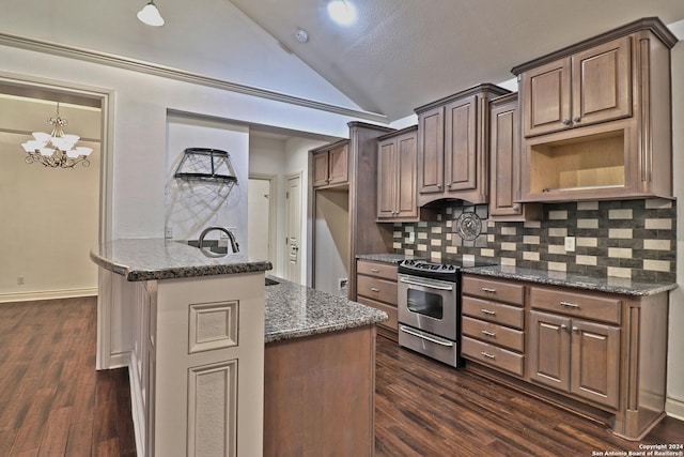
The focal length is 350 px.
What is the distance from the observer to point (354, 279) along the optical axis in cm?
436

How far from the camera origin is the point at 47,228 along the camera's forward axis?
5363 mm

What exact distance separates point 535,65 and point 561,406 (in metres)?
2.47

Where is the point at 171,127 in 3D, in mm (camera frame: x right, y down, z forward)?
(-1610, -949, 3289)

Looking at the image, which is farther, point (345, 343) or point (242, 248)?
point (242, 248)

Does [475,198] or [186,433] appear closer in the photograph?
[186,433]

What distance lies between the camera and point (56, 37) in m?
2.75

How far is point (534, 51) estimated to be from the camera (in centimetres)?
283

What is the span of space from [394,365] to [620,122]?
8.07ft

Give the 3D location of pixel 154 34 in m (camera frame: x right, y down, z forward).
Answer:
(-1.69, -1.74, 3.13)

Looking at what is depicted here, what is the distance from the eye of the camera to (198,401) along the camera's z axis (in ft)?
3.43

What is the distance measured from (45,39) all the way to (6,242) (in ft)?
12.9

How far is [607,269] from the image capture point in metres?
2.58

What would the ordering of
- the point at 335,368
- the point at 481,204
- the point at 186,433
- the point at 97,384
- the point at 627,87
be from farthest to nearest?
the point at 481,204
the point at 97,384
the point at 627,87
the point at 335,368
the point at 186,433

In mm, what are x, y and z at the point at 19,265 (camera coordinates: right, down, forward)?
(-4811, 558, 5199)

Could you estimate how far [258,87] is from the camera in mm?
3650

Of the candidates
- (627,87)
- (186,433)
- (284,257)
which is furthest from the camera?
(284,257)

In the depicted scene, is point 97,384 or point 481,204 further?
point 481,204

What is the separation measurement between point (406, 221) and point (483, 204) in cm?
91

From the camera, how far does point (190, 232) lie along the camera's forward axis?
3400mm

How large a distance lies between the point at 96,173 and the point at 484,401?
20.9 ft

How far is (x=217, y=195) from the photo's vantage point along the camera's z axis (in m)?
3.54

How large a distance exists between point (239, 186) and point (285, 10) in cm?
179
